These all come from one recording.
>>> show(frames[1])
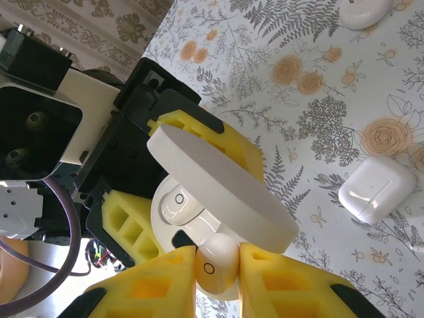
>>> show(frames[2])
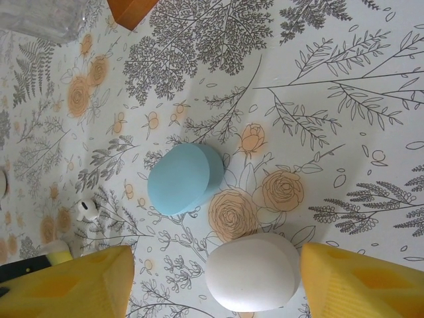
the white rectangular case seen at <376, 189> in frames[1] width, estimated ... 2.3 inches
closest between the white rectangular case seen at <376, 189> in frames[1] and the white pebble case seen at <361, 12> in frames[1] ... The white rectangular case
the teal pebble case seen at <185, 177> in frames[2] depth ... 6.8 inches
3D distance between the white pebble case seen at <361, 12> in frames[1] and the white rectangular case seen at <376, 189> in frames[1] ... 7.4 inches
